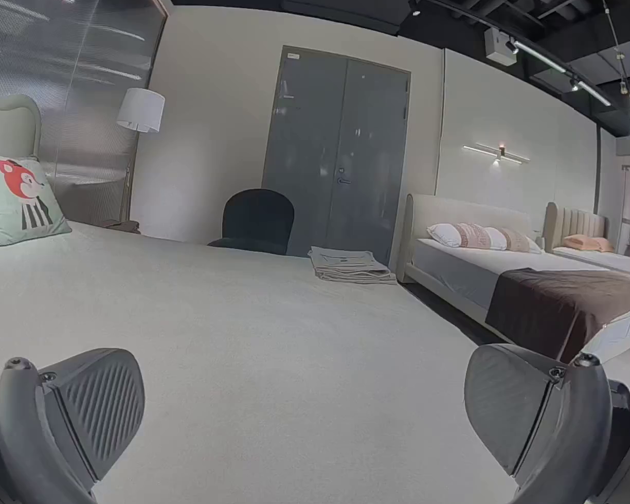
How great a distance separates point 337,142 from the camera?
9.139 ft

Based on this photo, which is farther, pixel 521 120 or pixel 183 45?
pixel 521 120

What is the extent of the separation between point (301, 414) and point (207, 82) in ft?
9.858

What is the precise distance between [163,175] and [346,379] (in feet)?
9.030

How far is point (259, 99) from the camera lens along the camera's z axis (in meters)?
2.571

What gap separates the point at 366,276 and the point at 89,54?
2347 millimetres

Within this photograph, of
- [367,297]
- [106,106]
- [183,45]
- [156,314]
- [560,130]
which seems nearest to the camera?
[156,314]

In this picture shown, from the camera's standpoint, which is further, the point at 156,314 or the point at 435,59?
the point at 435,59

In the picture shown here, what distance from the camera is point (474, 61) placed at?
9.046ft

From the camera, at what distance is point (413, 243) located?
286.1cm

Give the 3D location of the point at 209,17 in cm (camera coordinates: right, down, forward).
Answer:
(-113.6, -244.8, 227.6)

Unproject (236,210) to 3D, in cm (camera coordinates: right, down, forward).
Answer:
(-53.8, -27.9, 193.3)

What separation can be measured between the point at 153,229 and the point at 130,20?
2.032 meters

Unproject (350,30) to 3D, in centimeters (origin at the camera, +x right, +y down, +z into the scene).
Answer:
(40.5, -236.7, 252.0)

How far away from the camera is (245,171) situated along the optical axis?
8.871 ft

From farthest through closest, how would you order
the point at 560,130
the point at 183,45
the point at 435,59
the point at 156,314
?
the point at 560,130 > the point at 435,59 > the point at 183,45 > the point at 156,314

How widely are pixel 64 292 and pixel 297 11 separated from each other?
10.596 ft

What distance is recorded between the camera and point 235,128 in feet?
8.520

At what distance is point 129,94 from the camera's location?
170.3 centimetres

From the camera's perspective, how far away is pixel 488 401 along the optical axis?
0.470 ft

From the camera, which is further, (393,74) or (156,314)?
(393,74)

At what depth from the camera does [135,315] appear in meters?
0.546

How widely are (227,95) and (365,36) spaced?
1651mm
